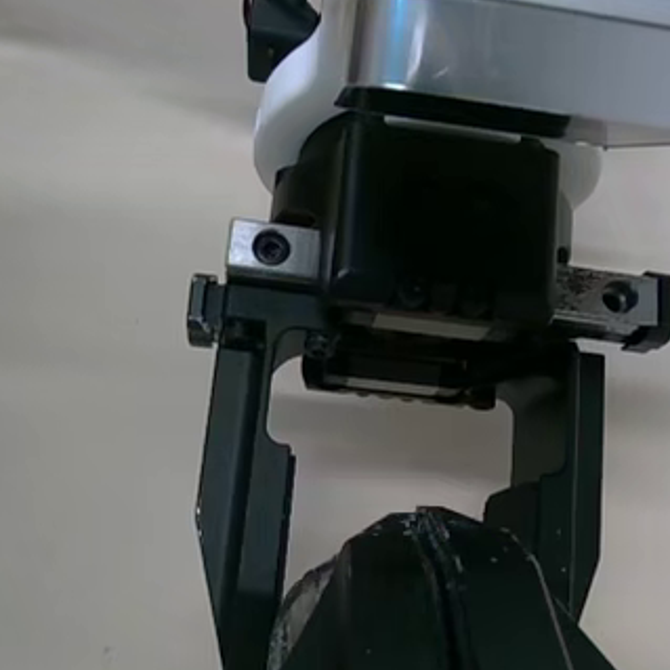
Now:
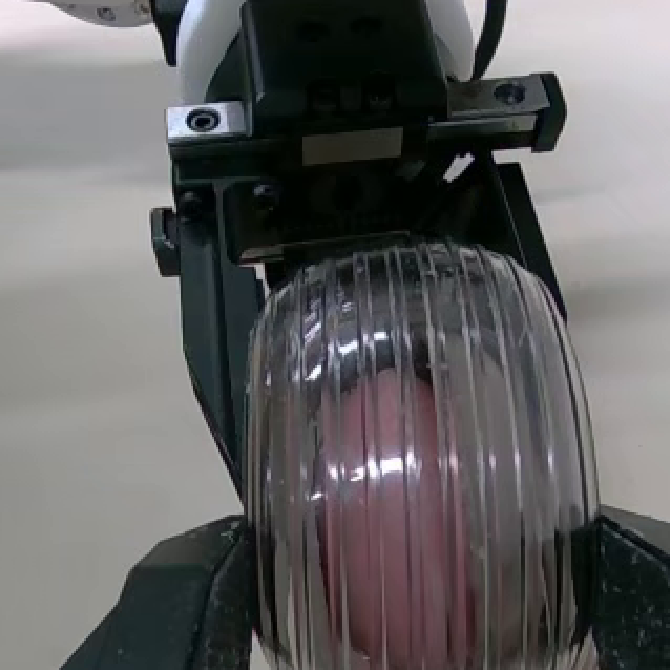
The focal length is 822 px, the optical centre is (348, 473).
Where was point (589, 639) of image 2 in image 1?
on the gripper
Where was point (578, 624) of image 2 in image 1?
on the gripper
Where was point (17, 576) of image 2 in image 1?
out of view
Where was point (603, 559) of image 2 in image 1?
on the gripper
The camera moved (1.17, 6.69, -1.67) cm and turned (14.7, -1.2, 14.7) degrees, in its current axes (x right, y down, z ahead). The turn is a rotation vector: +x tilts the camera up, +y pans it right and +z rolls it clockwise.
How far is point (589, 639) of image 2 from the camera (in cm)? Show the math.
Same point in image 1: it moves with the camera, so can't triangulate
Depth ≈ 10.4 cm
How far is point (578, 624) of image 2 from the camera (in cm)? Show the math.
Same point in image 1: it moves with the camera, so can't triangulate
Depth ≈ 10.0 cm
